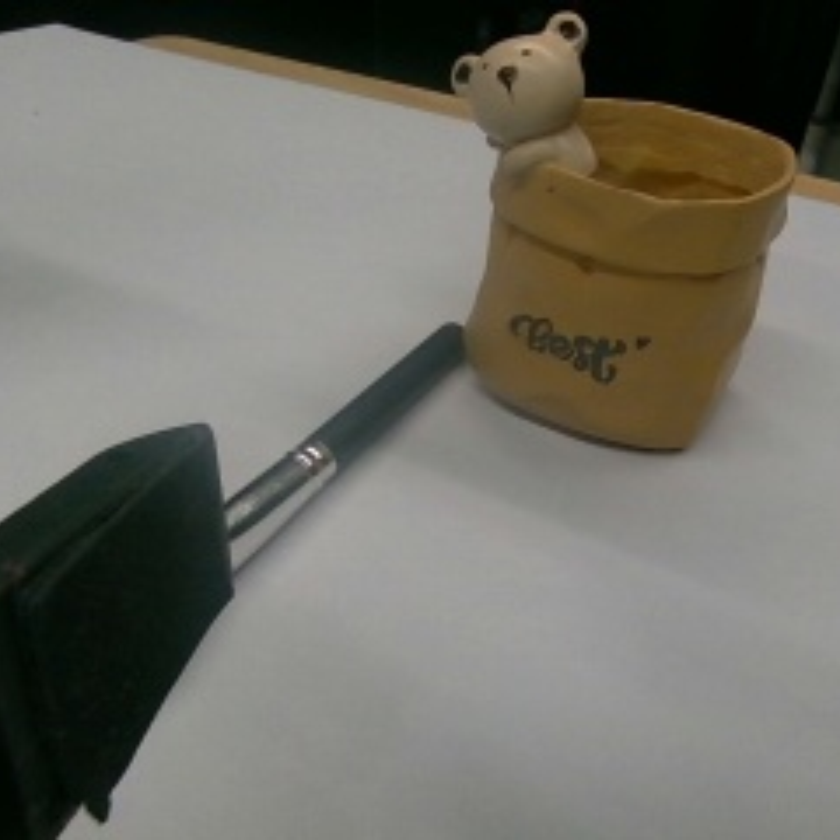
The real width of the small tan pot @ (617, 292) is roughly 7 centimetres.
